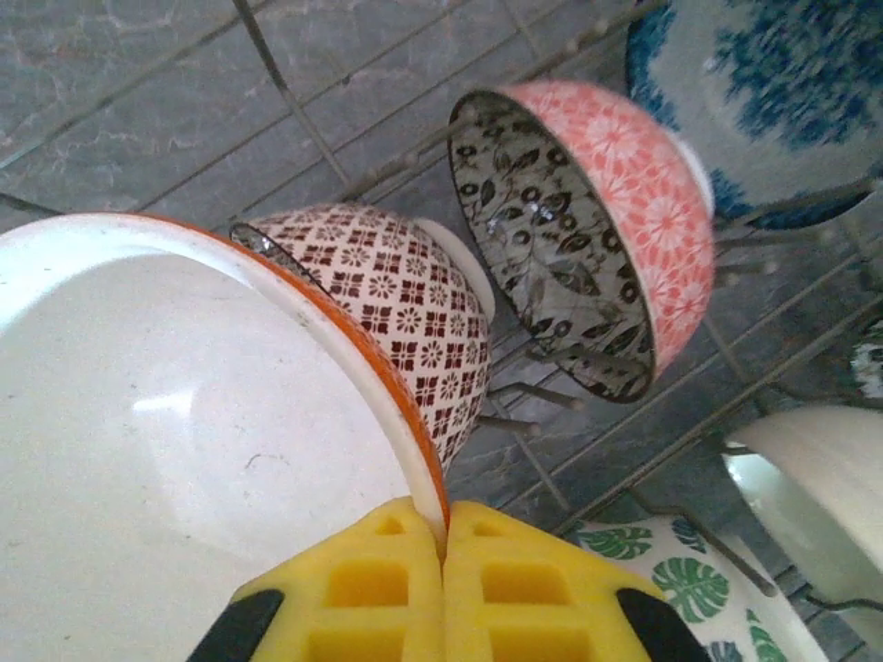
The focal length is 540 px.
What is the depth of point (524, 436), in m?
0.293
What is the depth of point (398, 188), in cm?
28.5
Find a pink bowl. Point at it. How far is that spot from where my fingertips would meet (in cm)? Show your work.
Where the fingertips would meet: at (449, 529), depth ≈ 9.3 cm
Pink bowl: at (636, 200), depth ≈ 13.6 cm
Forward = object depth - fingertip depth = 13.6 - 9.3 = 4.3 cm
Right of the fingertips ≈ 4.8 cm
Down from the fingertips ≈ -6.7 cm
Distance = √(forward² + right² + down²) = √(4.3² + 4.8² + (-6.7)²) = 9.3 cm
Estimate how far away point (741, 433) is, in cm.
23.0
